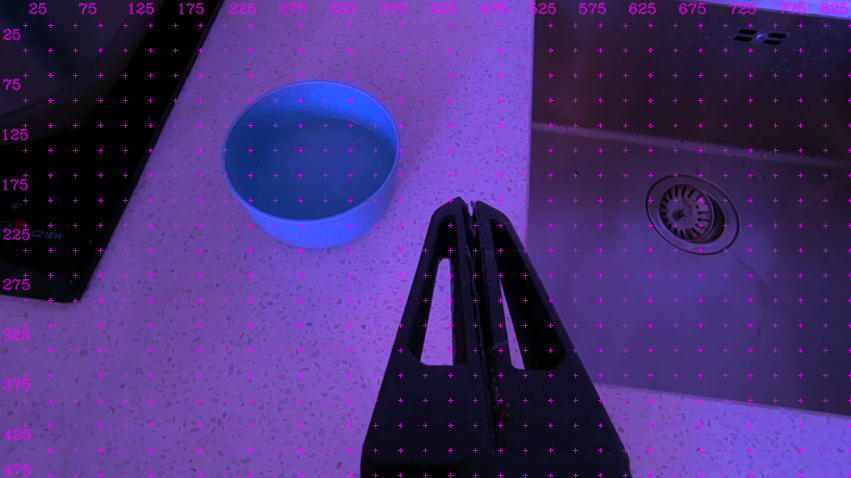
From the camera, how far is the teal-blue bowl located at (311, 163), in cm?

37.9

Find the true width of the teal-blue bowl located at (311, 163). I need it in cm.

12.4

